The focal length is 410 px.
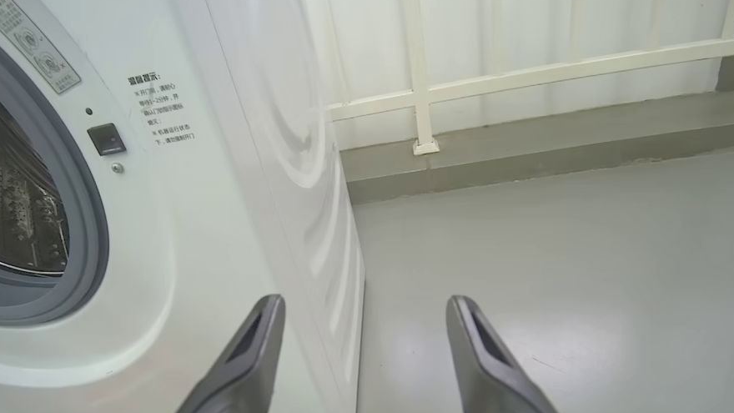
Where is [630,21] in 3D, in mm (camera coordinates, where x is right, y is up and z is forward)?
(700, 493, 1142)

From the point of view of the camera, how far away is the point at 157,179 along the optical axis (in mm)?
309

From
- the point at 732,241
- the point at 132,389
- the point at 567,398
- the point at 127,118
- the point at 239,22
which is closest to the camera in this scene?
the point at 127,118

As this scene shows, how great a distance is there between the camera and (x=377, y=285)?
0.846 meters

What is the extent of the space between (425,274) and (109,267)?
60.3 centimetres

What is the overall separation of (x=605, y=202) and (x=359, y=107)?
0.661 m

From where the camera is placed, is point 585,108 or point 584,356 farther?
point 585,108

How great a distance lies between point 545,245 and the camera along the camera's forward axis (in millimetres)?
861

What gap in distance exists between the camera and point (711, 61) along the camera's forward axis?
123.0 centimetres

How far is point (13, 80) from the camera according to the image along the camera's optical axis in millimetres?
287

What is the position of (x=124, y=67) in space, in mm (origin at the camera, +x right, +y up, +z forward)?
(-159, 91, 267)

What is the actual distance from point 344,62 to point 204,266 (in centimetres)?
96.3

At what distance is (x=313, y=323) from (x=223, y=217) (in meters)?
0.173

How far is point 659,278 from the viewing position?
0.718 metres

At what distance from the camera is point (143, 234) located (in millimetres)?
351

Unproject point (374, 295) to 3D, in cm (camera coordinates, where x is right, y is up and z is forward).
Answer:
(1.2, -18.0, 81.8)

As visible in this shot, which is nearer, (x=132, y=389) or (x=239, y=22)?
(x=239, y=22)

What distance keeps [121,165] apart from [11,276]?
0.288 metres

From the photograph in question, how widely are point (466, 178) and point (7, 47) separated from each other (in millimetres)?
1020

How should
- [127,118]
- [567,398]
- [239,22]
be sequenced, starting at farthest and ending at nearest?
[567,398], [239,22], [127,118]

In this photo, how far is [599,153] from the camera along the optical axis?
3.619 feet

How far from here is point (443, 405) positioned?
57.1cm

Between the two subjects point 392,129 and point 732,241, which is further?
point 392,129
